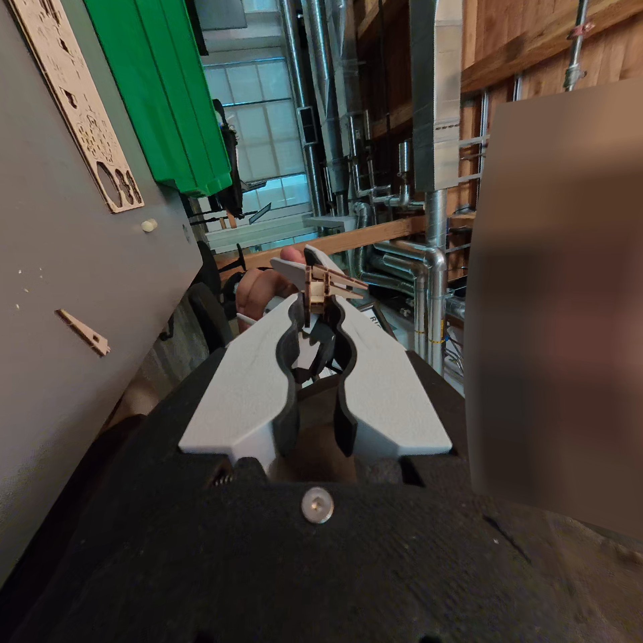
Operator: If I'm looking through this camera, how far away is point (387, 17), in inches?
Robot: About 134.4 in.
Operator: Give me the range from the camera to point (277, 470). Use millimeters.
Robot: 217 mm, roughly.
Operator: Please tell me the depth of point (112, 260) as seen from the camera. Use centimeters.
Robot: About 19.1 cm.
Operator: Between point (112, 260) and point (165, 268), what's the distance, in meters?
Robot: About 0.115 m, straight-line.
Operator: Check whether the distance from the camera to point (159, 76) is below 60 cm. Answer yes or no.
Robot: Yes
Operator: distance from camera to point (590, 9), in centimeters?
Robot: Its depth is about 155.9 cm.
